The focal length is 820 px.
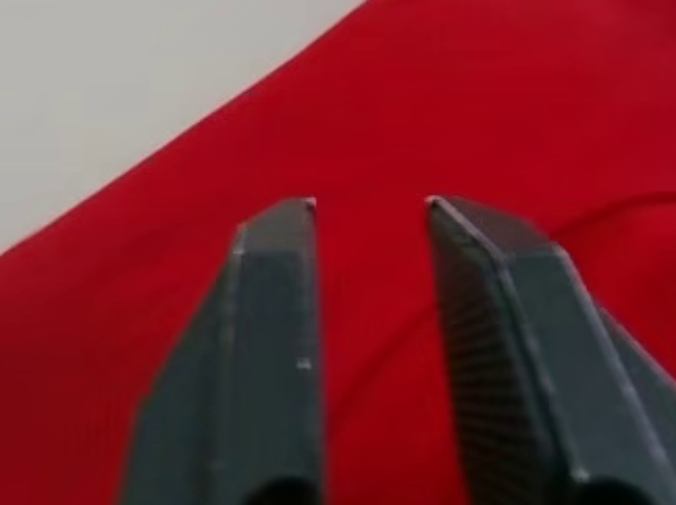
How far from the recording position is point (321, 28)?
0.689 ft

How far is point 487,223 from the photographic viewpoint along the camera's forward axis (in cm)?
8.5

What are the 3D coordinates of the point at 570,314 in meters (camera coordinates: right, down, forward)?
(0.019, 0.005, 0.071)

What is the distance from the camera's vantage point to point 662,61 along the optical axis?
0.695 feet

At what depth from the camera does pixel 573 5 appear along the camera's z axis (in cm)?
22.6

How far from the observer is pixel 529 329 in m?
0.069

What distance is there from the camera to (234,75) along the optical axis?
19.0cm

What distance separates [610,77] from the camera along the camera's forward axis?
202mm

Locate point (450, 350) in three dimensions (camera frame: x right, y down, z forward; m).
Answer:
(0.011, 0.009, 0.084)

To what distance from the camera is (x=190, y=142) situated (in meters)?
0.169

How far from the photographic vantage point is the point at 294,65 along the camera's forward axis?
0.195 metres
